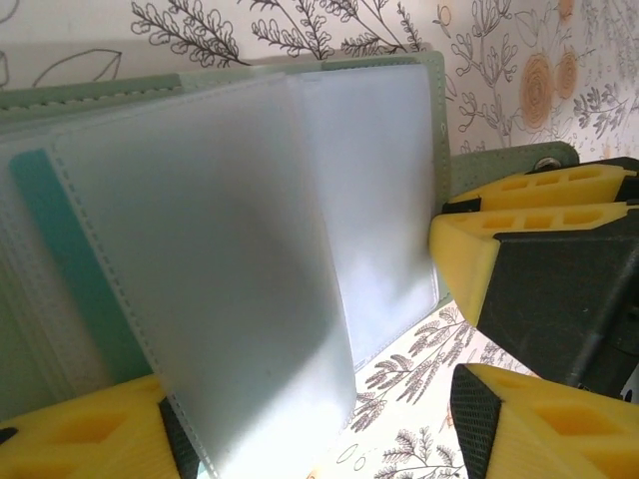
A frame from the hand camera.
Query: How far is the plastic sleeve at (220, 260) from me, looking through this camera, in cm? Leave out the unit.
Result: 8.0
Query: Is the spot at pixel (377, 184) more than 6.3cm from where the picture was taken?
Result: yes
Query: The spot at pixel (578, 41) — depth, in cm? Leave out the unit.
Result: 23.1
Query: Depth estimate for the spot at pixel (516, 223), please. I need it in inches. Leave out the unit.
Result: 4.9
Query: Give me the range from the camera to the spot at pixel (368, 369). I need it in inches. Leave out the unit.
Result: 6.0
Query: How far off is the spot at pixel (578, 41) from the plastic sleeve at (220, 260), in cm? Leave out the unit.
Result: 26.1
